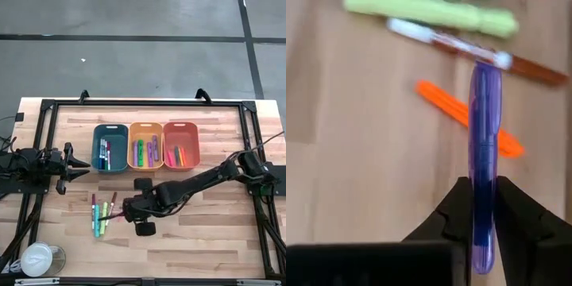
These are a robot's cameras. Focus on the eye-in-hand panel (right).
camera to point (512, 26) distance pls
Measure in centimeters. around 18.2 centimeters
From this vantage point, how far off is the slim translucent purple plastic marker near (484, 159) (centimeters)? around 9.1 centimeters
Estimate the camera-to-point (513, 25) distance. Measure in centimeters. around 18.2 centimeters
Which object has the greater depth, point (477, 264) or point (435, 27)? point (435, 27)
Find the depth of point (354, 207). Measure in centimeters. around 17.8 centimeters
